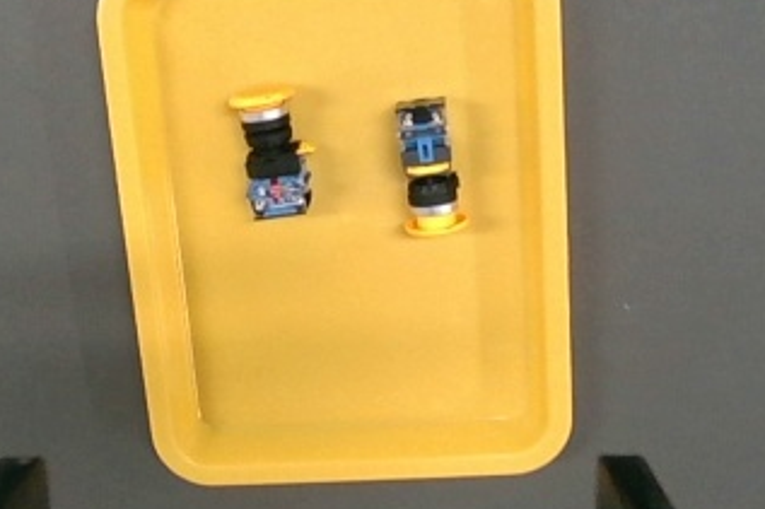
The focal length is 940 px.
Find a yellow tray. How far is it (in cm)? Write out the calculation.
Position in the image: (319, 348)
Opposite edges: (125, 223), (565, 199)
Size in the image = √((565 - 125)² + (223 - 199)²) = 441 px
True size ≈ 26.3 cm
Depth = focal length × true size / size in the image = 940 × 26.3 / 441 = 56.1 cm
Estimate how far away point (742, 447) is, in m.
0.602
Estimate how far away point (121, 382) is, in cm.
61.8
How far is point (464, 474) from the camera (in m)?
0.590
